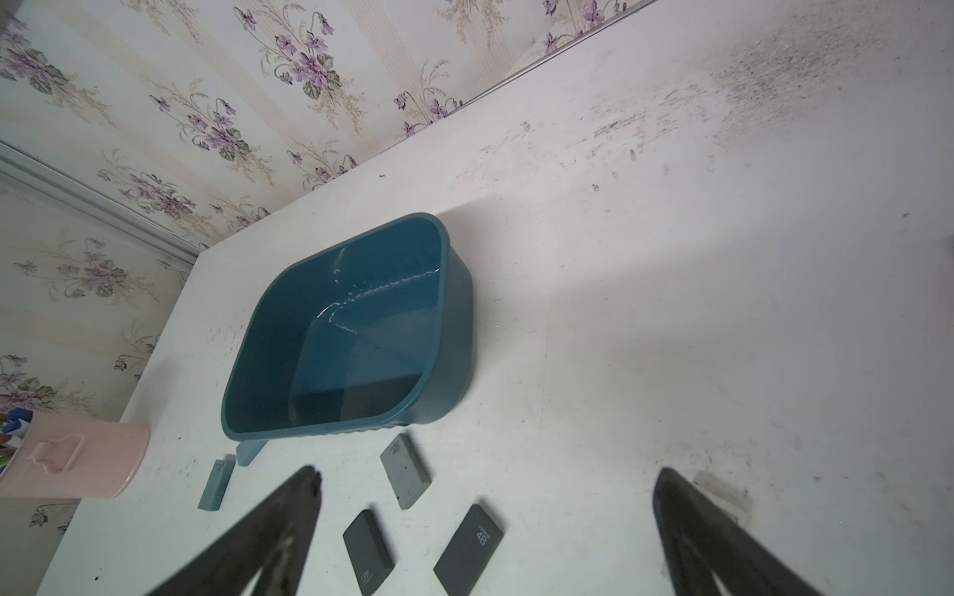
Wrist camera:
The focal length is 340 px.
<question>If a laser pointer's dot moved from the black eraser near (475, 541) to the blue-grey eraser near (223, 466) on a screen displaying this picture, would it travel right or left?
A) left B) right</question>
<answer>A</answer>
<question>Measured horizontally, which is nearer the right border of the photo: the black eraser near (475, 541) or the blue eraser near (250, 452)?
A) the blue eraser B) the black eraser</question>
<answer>B</answer>
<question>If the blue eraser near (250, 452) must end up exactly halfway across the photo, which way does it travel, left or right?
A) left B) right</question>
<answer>B</answer>
